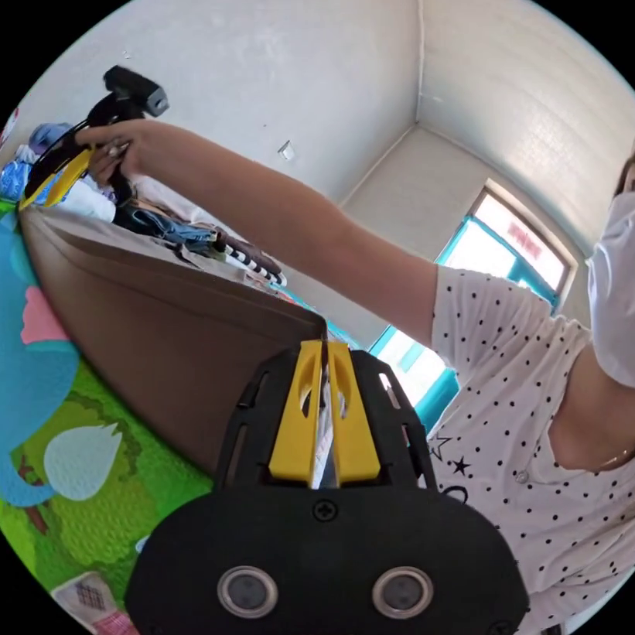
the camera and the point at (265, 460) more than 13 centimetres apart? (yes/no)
no
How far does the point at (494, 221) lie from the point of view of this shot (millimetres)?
~1924 millimetres
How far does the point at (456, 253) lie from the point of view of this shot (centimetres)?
~205.0 centimetres
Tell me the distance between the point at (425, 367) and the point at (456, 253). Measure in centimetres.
~133.7 centimetres
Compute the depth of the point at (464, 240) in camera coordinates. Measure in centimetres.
~202.3 centimetres
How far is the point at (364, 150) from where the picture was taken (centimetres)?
~171.7 centimetres
